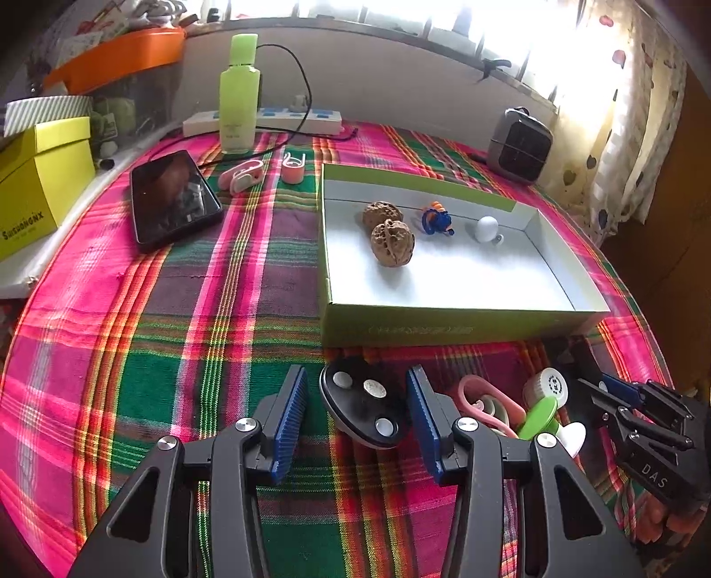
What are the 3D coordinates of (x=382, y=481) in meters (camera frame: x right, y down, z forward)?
(0.012, 0.079, 0.102)

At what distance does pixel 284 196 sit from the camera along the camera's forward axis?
0.710ft

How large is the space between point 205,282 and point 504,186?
0.445 meters

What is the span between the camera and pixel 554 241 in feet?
0.747

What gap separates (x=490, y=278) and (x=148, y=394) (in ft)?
0.802

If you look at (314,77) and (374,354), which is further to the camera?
(314,77)

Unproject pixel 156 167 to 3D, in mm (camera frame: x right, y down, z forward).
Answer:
(-214, -145, 210)

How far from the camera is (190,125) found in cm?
30.1

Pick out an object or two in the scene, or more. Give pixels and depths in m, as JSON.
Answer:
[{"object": "green-and-white suction hook", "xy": [547, 423], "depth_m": 0.098}, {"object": "black oval disc", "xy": [365, 407], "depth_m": 0.103}, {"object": "pink plastic clip", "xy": [485, 403], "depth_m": 0.121}, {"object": "white ridged bottle cap", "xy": [547, 387], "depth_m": 0.125}]

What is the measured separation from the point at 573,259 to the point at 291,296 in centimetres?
25.9

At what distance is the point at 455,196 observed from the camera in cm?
23.4

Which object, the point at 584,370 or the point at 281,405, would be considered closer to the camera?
the point at 281,405

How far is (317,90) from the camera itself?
0.442m

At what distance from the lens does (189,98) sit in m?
0.379

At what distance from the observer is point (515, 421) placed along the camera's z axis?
0.382ft

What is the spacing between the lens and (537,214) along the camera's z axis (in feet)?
0.816

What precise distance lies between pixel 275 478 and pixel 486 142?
2.540 ft

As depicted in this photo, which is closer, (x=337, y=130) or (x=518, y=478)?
(x=518, y=478)
